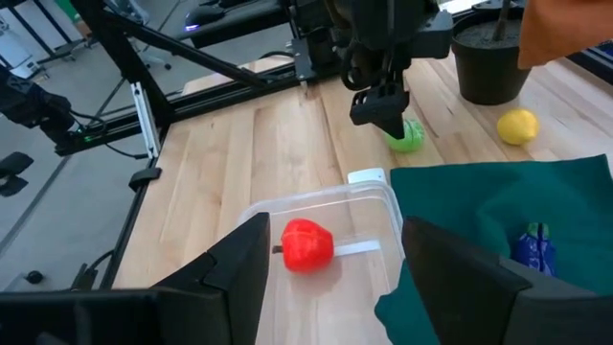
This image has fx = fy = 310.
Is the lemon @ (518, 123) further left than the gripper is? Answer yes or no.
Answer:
no
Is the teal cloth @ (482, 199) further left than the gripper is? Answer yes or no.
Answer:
no
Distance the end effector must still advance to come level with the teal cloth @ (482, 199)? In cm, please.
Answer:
22.6 cm
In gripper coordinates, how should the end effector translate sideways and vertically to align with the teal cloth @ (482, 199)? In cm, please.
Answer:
right 19.2 cm, down 9.4 cm
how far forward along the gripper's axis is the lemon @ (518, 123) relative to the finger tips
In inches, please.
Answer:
11.1 in
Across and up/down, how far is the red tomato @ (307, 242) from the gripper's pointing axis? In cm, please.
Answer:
left 0.7 cm, down 12.2 cm
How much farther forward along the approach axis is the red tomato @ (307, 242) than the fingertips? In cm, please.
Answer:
18.2 cm
